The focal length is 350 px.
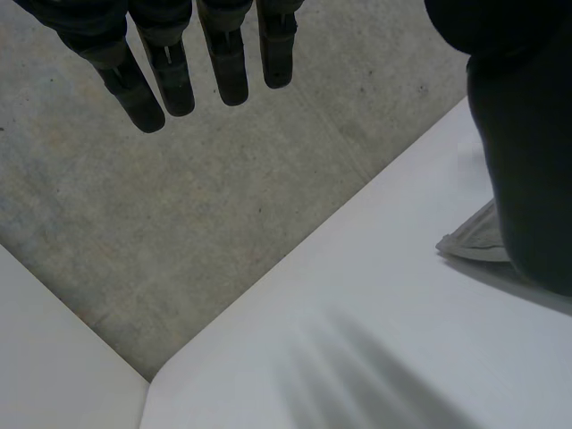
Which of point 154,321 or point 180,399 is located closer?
point 180,399

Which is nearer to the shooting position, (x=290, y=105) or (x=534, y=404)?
(x=534, y=404)

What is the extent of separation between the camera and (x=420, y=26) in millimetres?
714

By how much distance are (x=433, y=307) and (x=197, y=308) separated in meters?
0.46

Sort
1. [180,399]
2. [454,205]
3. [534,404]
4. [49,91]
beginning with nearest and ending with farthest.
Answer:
[534,404]
[454,205]
[180,399]
[49,91]

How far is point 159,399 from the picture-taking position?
53.4 centimetres

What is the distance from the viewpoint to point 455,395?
22.9cm

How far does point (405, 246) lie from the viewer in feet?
1.39

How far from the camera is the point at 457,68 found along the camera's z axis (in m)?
0.74

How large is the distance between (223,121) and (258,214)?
181 millimetres

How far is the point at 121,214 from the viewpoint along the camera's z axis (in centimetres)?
60.4

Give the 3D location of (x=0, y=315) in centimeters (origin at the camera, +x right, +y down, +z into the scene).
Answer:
(-37.0, 12.7, 44.9)

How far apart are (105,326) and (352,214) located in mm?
479

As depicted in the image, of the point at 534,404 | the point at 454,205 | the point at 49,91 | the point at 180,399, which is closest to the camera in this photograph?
the point at 534,404

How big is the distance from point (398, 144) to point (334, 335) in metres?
0.48

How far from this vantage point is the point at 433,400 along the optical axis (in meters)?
0.24

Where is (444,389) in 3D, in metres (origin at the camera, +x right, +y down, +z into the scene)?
(0.108, 0.118, 0.238)

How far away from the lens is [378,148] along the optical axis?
714mm

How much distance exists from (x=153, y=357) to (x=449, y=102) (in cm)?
78.4

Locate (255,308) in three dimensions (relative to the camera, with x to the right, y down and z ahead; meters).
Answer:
(-0.052, 0.148, 0.570)

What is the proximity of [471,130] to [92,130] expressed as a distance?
63.1 cm

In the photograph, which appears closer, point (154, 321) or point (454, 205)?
point (454, 205)

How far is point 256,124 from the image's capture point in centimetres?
64.9
